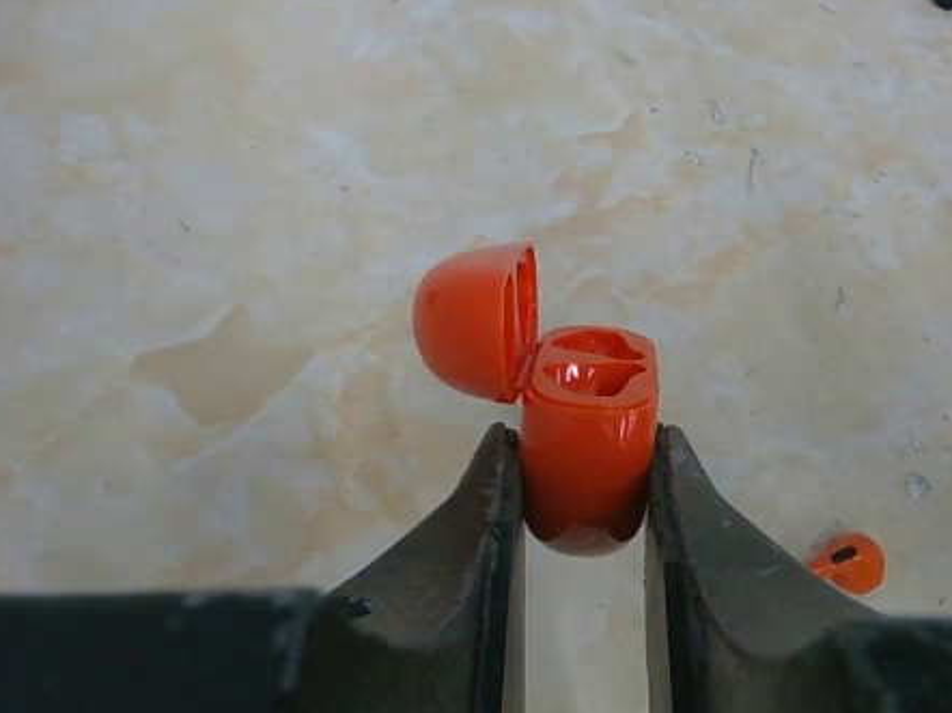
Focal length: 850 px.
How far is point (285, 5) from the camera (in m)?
0.269
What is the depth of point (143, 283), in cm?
21.5
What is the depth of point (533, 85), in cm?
28.4
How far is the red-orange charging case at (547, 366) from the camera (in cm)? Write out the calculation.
Physical size ≈ 4.7 cm
Edge pixels: (474, 251), (643, 516)
Apparent size = √((643 − 474)² + (516 − 251)²) = 314 px
Distance = focal length × physical size ÷ apparent size = 850 × 4.7 ÷ 314 = 12.7 cm
